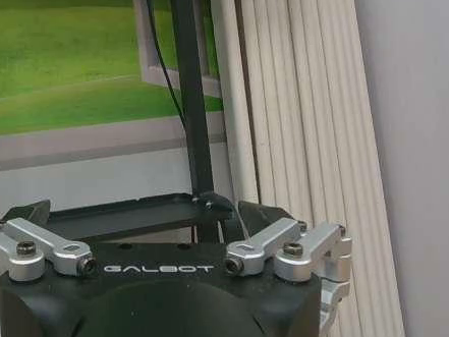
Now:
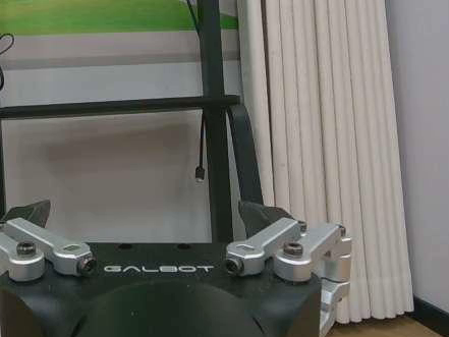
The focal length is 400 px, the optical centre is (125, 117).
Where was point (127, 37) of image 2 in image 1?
[111, 128]
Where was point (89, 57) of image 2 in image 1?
[72, 152]
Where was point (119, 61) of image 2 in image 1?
[104, 154]
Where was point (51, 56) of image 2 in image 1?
[33, 154]
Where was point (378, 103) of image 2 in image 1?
[366, 185]
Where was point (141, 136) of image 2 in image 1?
hidden
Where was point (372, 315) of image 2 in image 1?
out of view
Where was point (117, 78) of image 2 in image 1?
[102, 172]
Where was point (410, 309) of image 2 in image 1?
out of view
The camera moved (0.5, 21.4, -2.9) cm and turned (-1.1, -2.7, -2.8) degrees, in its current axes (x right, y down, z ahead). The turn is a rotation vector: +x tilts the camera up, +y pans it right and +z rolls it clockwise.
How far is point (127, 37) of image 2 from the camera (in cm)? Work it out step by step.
In image 1: (111, 128)
Lens distortion: small
Without the rotation = (111, 128) rotated by (1.1, 2.7, 2.8) degrees = (130, 120)
Parallax in y = 120 - 37 = 83 px
Pixels from centre = 120 - 117 = 3 px
Depth = (focal length * move down - pixels from centre * move ahead) / parallax = (400 * 21.4 - 3 * (-2.9)) / 83 = (8560 - (-8.7)) / 83 = 8568.7 / 83 = 103.2 cm
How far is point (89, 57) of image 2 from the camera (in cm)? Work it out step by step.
In image 1: (72, 152)
Lens distortion: small
Without the rotation = (72, 152) rotated by (1.1, 2.7, 2.8) degrees = (90, 142)
Parallax in y = 142 - 57 = 85 px
Pixels from centre = 142 - 117 = 25 px
Depth = (focal length * move down - pixels from centre * move ahead) / parallax = (400 * 21.4 - 25 * (-2.9)) / 85 = (8560 - (-72.5)) / 85 = 8632.5 / 85 = 101.6 cm
